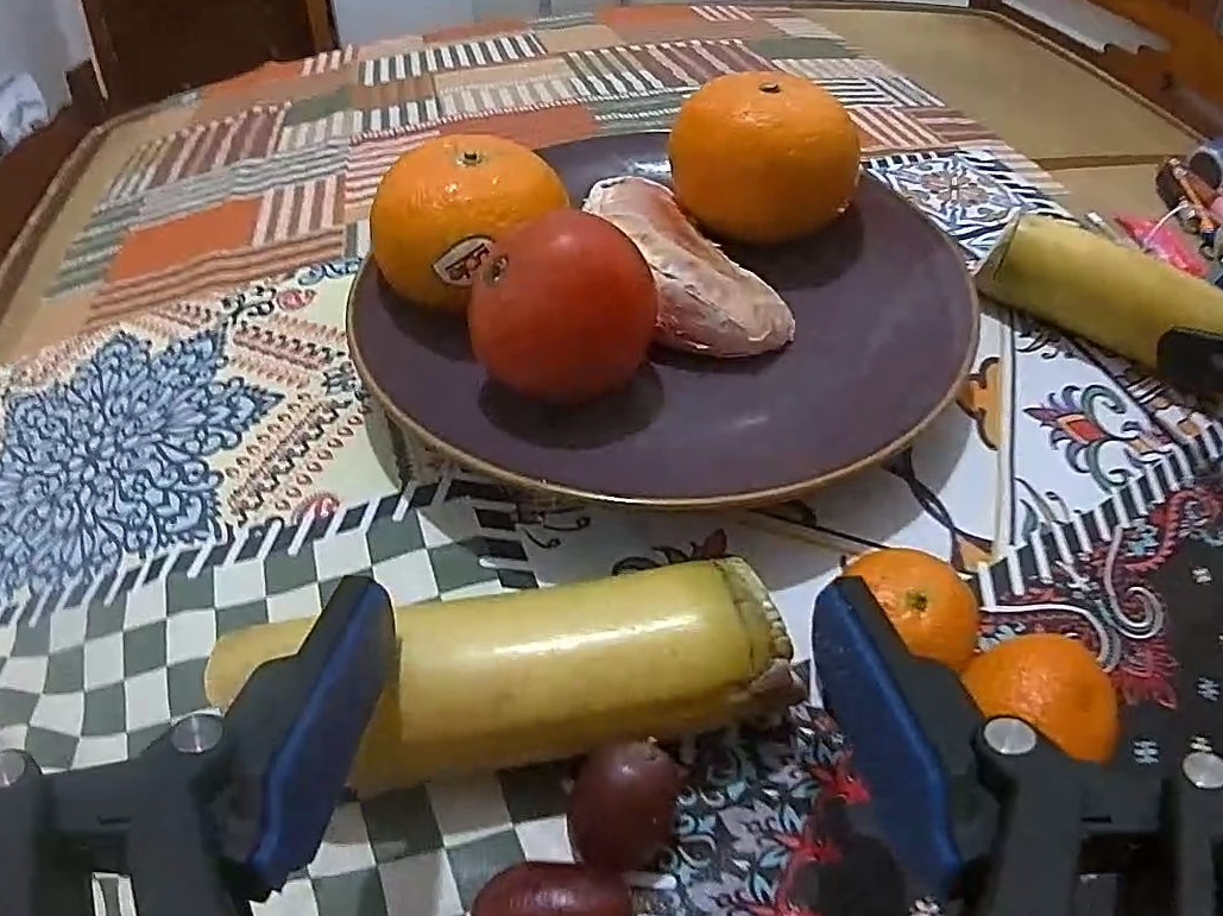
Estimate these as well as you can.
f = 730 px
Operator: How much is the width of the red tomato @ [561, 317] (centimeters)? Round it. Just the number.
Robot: 5
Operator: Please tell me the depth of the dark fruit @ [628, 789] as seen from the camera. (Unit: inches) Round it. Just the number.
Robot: 4
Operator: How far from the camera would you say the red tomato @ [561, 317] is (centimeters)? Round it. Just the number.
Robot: 17
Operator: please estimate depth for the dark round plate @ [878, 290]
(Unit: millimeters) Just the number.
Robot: 228
